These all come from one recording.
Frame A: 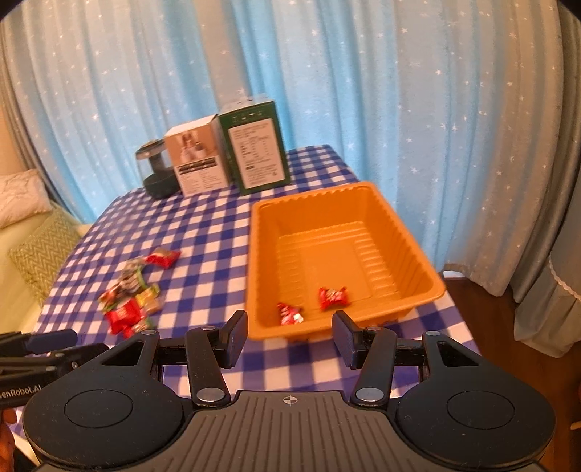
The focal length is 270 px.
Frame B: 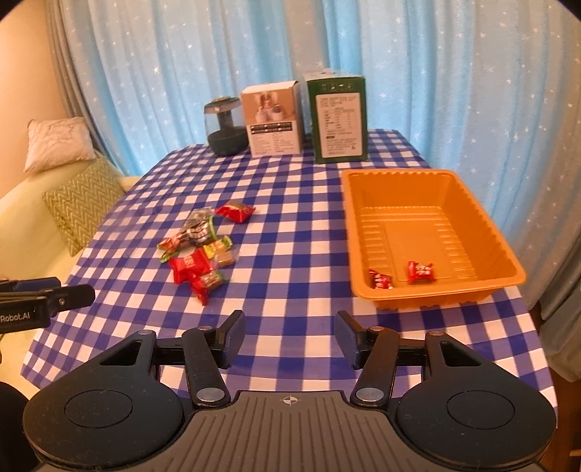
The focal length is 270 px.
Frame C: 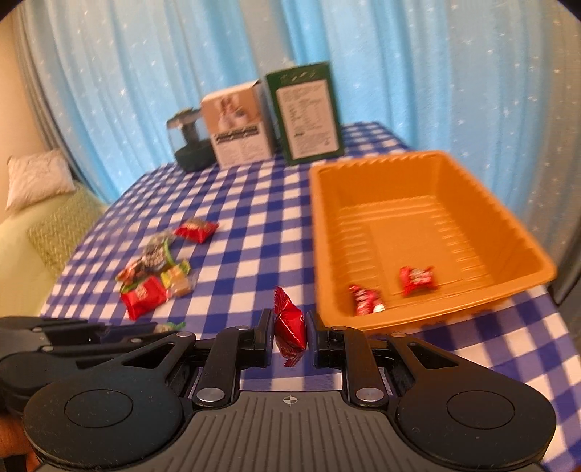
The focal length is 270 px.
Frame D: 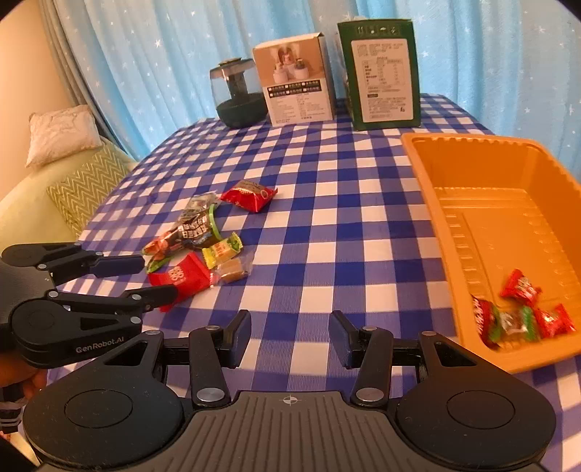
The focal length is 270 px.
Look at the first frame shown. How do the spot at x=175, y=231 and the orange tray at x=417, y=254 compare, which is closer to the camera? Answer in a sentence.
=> The orange tray at x=417, y=254 is closer.
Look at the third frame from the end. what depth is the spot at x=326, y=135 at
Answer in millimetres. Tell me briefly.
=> 565 mm from the camera.
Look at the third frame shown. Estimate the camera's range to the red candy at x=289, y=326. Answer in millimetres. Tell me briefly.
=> About 133 mm.
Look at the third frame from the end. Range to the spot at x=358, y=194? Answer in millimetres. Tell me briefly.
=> 451 mm.
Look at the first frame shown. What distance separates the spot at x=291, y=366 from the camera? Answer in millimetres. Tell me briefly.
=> 295 mm.
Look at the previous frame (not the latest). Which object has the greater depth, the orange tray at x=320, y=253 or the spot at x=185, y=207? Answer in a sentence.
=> I'd go with the spot at x=185, y=207.
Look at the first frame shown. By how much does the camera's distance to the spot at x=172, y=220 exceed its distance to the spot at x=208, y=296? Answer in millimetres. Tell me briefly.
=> 210 mm.
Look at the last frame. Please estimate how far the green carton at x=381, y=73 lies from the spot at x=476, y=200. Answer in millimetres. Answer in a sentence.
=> I'd say 258 mm.
